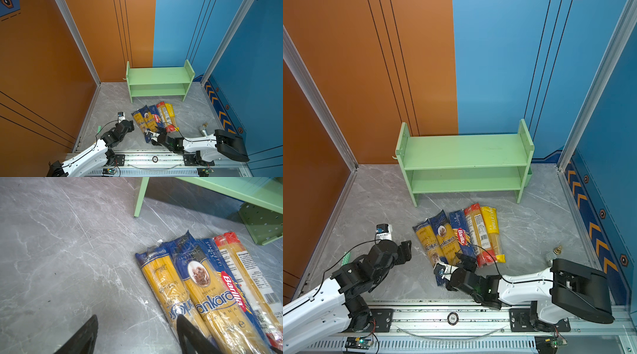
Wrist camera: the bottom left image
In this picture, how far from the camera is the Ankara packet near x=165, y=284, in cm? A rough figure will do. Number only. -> 19
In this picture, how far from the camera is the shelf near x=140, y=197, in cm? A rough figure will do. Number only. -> 22
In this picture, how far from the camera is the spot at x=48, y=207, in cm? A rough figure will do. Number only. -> 23
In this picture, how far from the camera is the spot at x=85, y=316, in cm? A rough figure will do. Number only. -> 17
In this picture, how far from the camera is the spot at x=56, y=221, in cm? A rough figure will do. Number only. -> 22
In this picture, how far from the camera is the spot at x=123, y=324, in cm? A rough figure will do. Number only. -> 18
